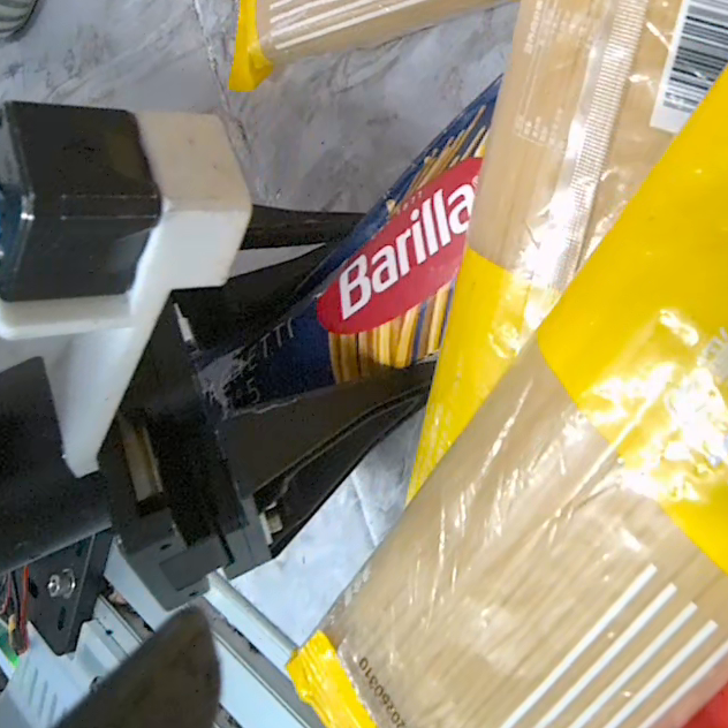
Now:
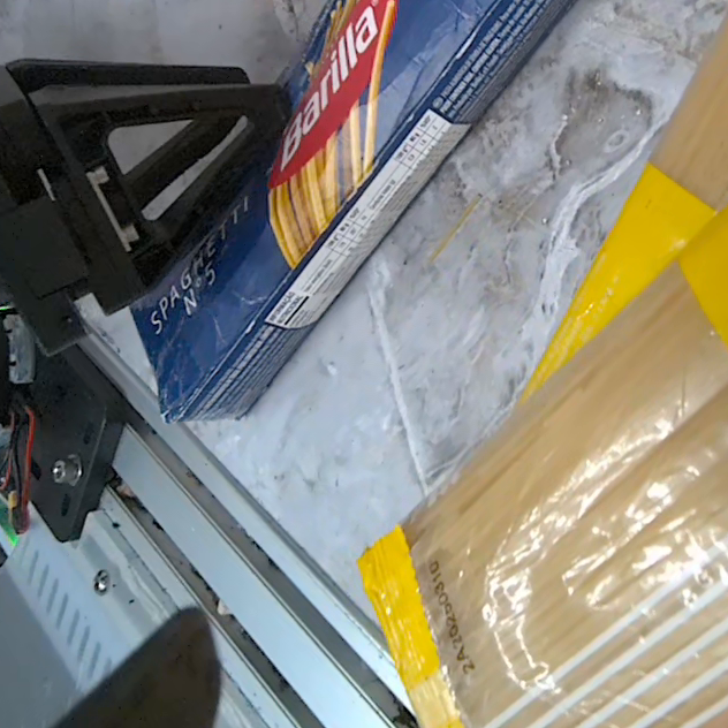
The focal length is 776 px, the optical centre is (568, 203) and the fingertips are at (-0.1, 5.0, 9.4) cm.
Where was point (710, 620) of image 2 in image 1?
[622, 662]
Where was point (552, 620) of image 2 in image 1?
[480, 688]
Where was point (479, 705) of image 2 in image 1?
out of view
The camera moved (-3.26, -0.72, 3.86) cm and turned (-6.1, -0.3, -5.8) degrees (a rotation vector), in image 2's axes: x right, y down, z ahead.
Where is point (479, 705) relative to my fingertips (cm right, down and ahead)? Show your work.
Same point in image 1: out of view, so can't triangulate
Depth by eye ≈ 18.5 cm
Right of the camera ≈ -2.1 cm
Down from the camera ≈ 11.2 cm
From the fingertips = (right, down, depth) − fingertips = (-2.1, 11.2, 18.5) − (-0.1, 5.0, 9.4) = (-2.0, 6.2, 9.1) cm
Between the fingers? no
